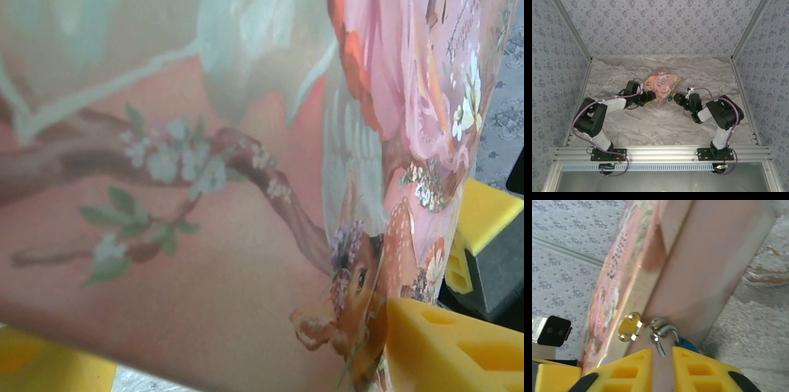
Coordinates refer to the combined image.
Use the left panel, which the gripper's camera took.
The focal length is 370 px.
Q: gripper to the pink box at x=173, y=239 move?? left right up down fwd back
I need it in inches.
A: To get to the pink box at x=173, y=239: 0.4 inches left, 1.8 inches up and 1.2 inches back.
